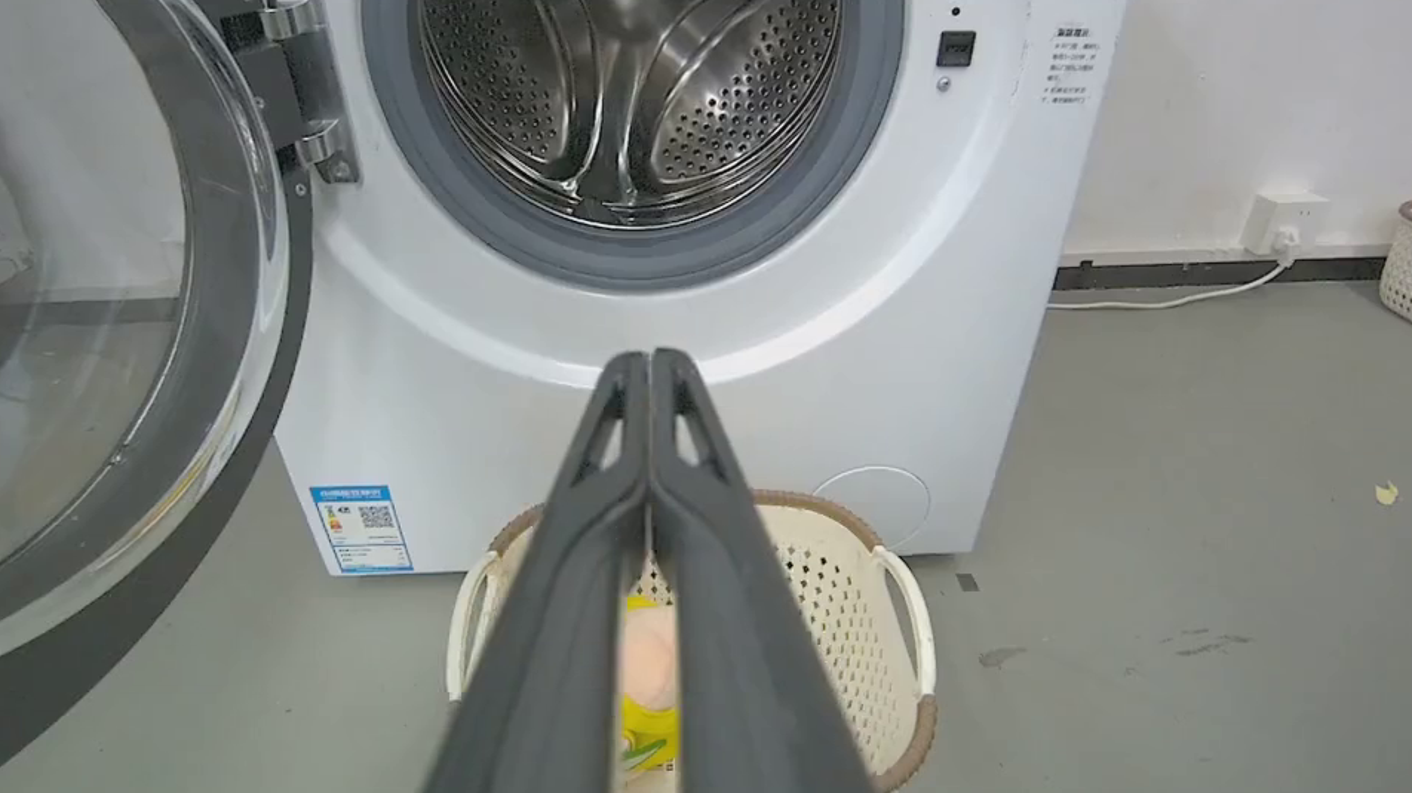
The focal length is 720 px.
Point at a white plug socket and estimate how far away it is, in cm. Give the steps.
Pixel: (1285, 209)
Edges: (1246, 223), (1319, 223)
Span in the image = 1319 - 1246 = 73 px
True span ≈ 10.2 cm
Depth = focal length × true span / span in the image = 720 × 10.2 / 73 = 100.6 cm
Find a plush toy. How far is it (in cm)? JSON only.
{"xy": [651, 657], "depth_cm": 47.6}
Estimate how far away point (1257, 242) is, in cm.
109.4
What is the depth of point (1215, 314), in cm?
108.3
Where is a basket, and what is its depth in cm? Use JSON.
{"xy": [829, 550], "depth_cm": 57.8}
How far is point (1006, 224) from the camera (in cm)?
50.1
